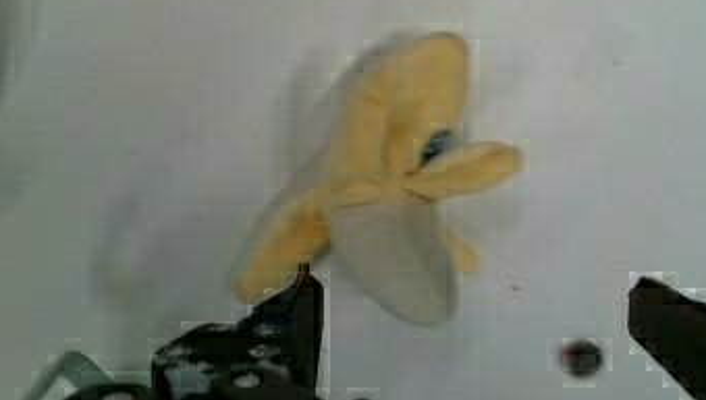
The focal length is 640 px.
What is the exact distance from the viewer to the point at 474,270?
0.825 feet

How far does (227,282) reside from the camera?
25.9 centimetres

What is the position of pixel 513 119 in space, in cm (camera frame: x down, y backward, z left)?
(-3.2, -25.4, -6.4)

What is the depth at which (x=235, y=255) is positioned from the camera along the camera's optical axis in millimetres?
259

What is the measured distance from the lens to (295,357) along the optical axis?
11.4 centimetres

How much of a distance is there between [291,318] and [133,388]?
3.9cm

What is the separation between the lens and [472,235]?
25.3cm

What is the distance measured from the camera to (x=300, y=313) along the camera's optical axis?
13.3cm

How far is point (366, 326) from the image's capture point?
25.4 centimetres

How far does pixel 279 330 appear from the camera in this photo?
0.411ft

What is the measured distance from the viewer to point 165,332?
0.260 m

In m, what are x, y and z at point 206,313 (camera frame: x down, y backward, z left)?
(0.046, -0.259, 0.059)

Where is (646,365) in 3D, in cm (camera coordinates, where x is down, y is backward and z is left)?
(6.2, -24.4, -11.0)
